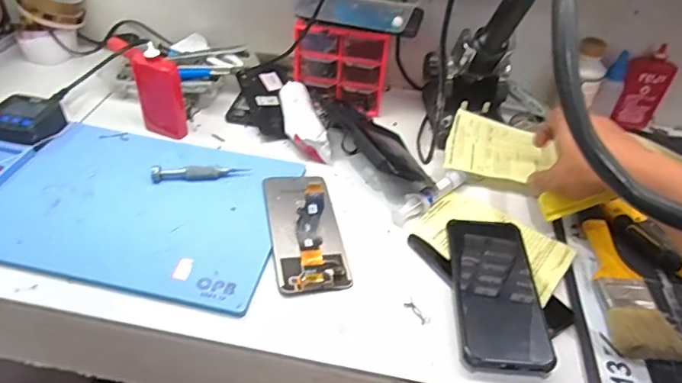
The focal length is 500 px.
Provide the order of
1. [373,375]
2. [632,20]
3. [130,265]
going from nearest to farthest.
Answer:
1. [373,375]
2. [130,265]
3. [632,20]

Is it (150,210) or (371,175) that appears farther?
(371,175)

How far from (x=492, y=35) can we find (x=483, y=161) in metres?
0.149

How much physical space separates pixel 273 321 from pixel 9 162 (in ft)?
1.210

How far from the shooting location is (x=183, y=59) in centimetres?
73.3

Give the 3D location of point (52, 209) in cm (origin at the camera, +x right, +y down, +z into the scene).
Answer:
(-30.4, 1.9, 52.2)

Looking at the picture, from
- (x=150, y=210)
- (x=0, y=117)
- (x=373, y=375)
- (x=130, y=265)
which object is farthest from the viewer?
(x=0, y=117)

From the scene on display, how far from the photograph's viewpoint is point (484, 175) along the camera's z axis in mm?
597

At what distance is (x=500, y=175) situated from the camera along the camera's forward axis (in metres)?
0.594

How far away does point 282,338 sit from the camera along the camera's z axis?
430 millimetres

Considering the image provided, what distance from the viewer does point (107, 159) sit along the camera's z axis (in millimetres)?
587

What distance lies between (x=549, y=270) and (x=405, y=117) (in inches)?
12.54

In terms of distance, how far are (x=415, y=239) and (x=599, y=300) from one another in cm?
18.4

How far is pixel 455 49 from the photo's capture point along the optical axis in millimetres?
638

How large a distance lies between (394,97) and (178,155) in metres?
0.333

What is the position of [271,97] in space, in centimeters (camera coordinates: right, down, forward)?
(-9.7, -13.3, 70.0)

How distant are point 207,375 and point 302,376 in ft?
0.310

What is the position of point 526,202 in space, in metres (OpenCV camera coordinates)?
(0.220, 0.013, 0.588)

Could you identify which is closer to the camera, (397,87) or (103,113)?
(103,113)

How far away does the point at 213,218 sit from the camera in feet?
1.725

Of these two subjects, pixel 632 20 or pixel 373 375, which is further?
pixel 632 20

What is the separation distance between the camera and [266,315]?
44.5 cm

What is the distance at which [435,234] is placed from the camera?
1.693 ft
